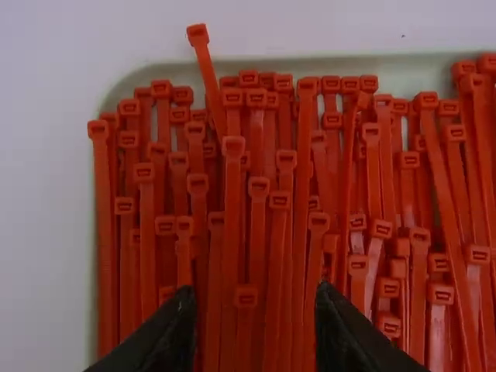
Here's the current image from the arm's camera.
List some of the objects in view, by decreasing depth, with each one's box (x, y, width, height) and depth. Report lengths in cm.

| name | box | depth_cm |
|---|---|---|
| red zip tie | [134, 87, 19, 72] | 14.7 |
| red zip tie | [291, 78, 25, 294] | 14.4 |
| red zip tie | [274, 74, 20, 76] | 14.4 |
| red zip tie | [151, 80, 21, 73] | 14.4 |
| red zip tie | [187, 24, 40, 119] | 14.3 |
| red zip tie | [415, 92, 67, 280] | 14.1 |
| red zip tie | [398, 151, 22, 77] | 14.1 |
| red zip tie | [184, 121, 21, 52] | 14.1 |
| red zip tie | [263, 91, 16, 100] | 13.8 |
| red zip tie | [168, 152, 21, 64] | 13.7 |
| red zip tie | [303, 212, 26, 158] | 13.4 |
| red zip tie | [246, 88, 21, 88] | 13.3 |
| red zip tie | [88, 120, 31, 237] | 13.2 |
| red zip tie | [203, 212, 22, 160] | 13.2 |
| red zip tie | [248, 177, 22, 192] | 13.0 |
| red zip tie | [262, 191, 29, 181] | 12.9 |
| red zip tie | [133, 163, 25, 158] | 12.8 |
| red zip tie | [176, 215, 18, 73] | 12.7 |
| red zip tie | [426, 283, 29, 88] | 12.6 |
| red zip tie | [219, 136, 26, 236] | 12.5 |

